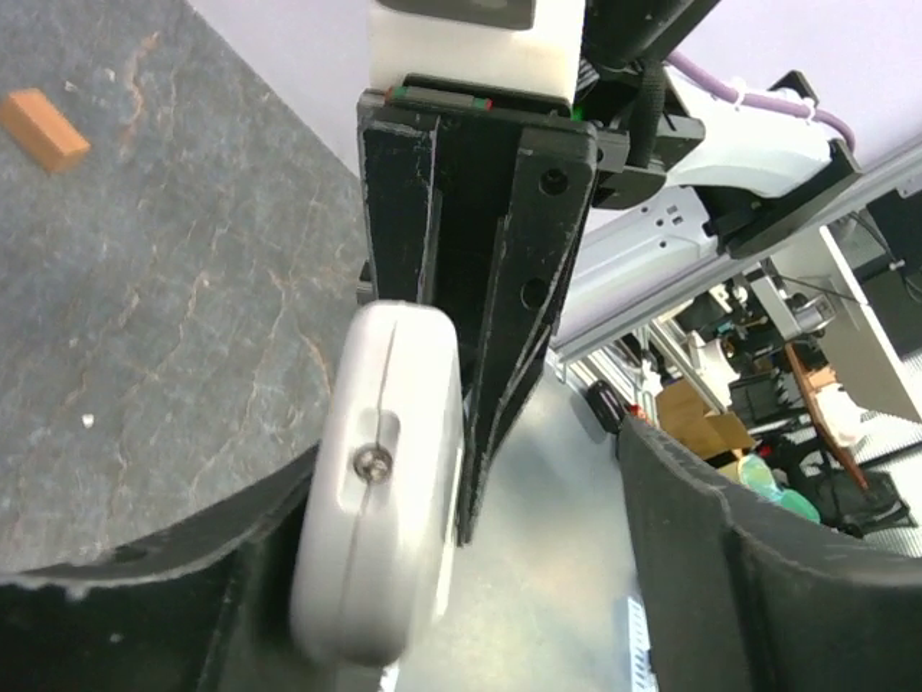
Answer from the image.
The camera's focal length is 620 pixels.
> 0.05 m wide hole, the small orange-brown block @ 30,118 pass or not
Yep
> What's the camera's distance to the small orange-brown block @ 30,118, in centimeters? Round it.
43 cm
